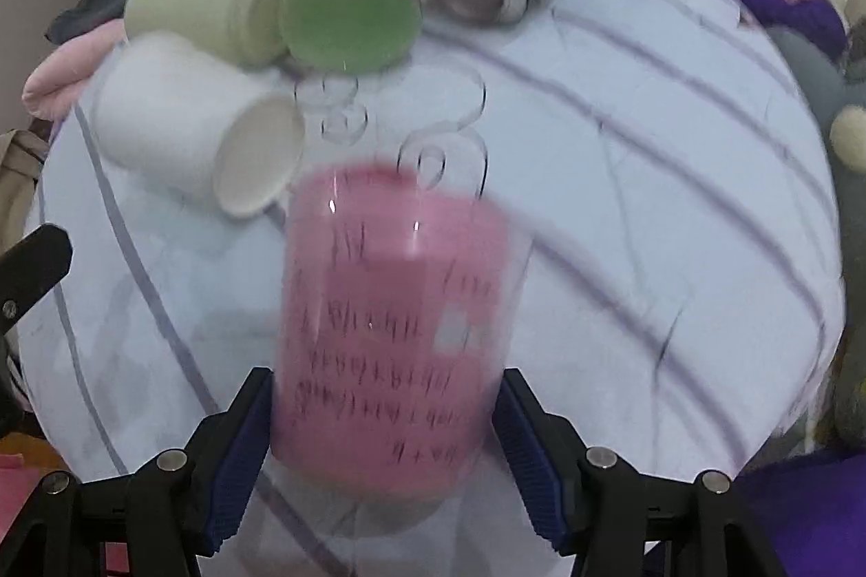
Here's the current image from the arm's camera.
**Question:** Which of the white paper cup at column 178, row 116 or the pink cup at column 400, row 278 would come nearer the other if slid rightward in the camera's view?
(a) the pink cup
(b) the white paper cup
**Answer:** b

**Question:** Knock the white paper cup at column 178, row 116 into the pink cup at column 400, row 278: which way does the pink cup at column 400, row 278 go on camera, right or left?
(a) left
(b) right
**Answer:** b

